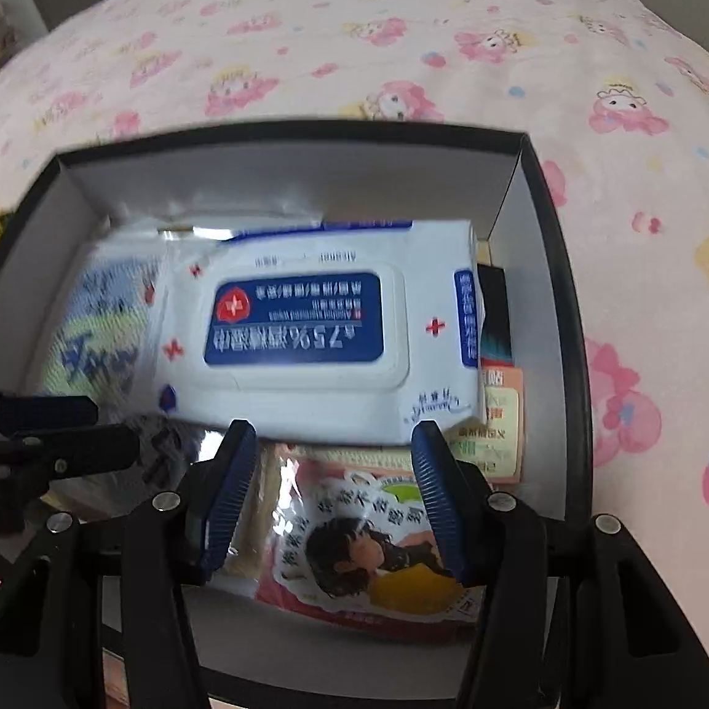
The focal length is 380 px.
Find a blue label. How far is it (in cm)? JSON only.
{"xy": [308, 318], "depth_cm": 16.1}
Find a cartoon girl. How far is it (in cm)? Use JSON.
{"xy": [619, 107], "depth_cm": 22.7}
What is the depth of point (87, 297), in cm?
21.0
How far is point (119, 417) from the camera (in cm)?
17.4
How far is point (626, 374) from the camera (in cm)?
16.1
